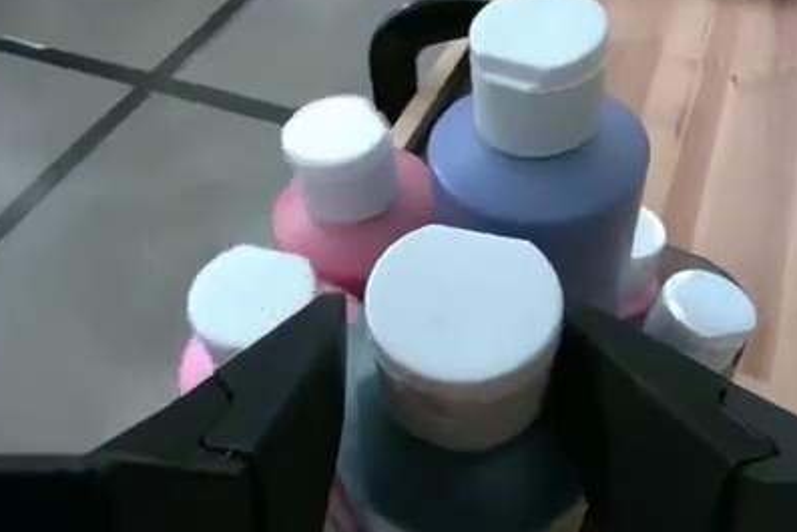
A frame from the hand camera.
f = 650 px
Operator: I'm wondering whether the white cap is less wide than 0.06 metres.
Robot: yes
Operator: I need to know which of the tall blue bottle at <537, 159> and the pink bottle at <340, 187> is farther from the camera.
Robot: the pink bottle
